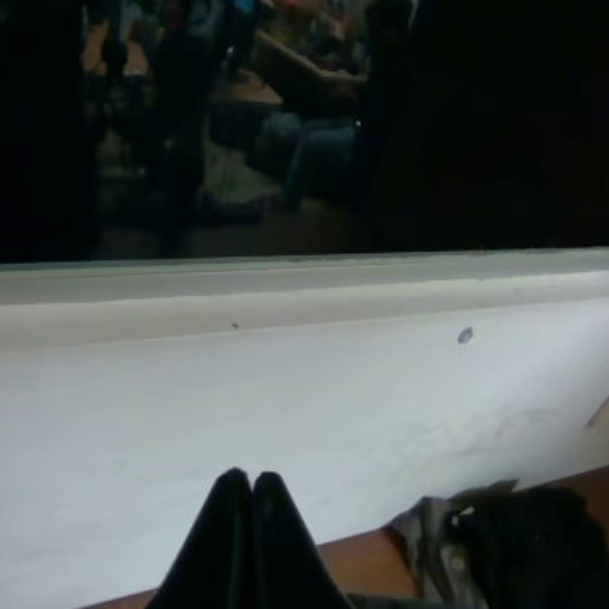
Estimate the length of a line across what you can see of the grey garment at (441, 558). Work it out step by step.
True size ≈ 7.2 cm
Endpoints: (410, 568), (467, 551)
Apparent size = √((467 - 410)² + (568 - 551)²) = 59 px
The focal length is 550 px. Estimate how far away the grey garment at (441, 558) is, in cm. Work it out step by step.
Depth = focal length · true size / apparent size = 550 · 7.2 / 59 = 67.1 cm
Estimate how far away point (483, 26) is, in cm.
38.5
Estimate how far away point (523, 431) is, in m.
0.696
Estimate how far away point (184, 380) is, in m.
0.412
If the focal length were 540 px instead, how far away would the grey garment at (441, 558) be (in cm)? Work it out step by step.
Depth = focal length · true size / apparent size = 540 · 7.2 / 59 = 65.9 cm
